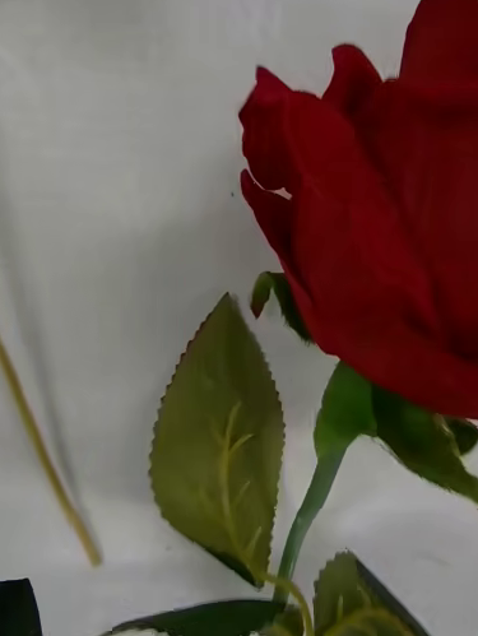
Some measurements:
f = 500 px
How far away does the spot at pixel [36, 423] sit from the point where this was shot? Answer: approx. 14.4 centimeters
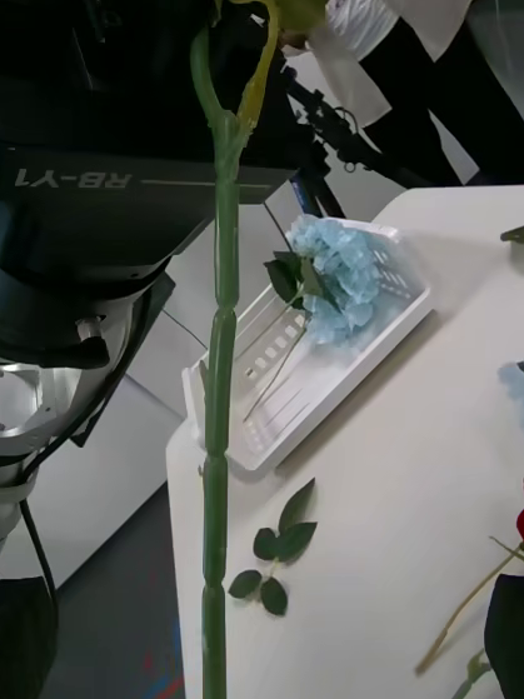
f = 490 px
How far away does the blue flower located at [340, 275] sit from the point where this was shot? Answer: approx. 64.6 centimeters
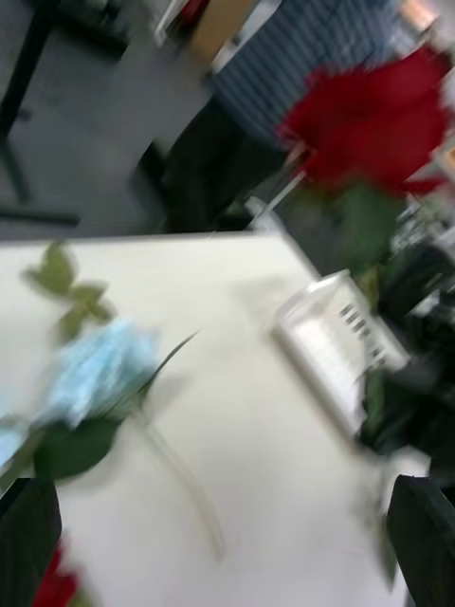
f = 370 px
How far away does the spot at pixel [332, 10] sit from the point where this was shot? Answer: approx. 121.8 centimeters
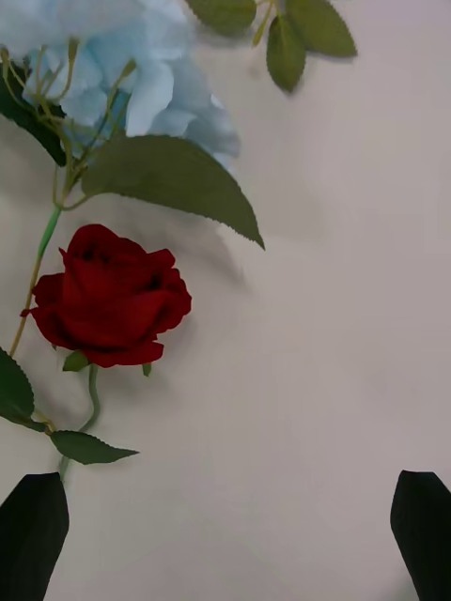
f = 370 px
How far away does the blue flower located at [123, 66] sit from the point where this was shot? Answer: approx. 17.5 centimeters
